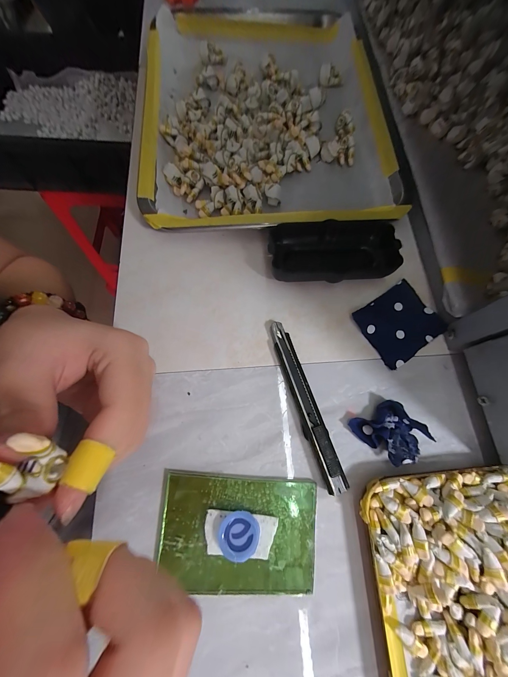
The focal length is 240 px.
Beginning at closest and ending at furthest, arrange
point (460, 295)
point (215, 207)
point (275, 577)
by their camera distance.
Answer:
point (275, 577) → point (460, 295) → point (215, 207)

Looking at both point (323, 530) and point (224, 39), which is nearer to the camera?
point (323, 530)

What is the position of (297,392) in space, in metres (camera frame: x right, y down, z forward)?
(0.034, 0.044, 0.185)

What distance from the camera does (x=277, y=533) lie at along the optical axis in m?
0.15

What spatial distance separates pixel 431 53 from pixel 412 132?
0.323 feet

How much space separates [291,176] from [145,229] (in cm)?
16.1

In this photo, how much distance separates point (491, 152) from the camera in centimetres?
23.8

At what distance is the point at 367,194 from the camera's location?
0.27 m

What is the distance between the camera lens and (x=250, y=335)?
0.21 metres

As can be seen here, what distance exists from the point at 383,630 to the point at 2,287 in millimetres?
419

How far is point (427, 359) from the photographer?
0.661 ft

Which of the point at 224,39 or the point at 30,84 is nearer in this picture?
the point at 224,39

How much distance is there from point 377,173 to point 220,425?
0.29 meters

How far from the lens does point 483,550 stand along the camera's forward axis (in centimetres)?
13.7

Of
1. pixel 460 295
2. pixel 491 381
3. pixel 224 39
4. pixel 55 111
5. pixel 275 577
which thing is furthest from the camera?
pixel 55 111

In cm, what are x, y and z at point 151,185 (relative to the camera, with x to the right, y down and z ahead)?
(-9.9, -14.7, 24.3)

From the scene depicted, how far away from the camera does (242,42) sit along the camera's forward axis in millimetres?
316

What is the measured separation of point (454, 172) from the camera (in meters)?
0.25

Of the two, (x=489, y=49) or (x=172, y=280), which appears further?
(x=489, y=49)

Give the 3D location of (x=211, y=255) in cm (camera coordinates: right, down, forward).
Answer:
(-4.1, -7.8, 23.6)

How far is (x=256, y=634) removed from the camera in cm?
14.0

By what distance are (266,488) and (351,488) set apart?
6.3 centimetres

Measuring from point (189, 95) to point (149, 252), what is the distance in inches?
7.70
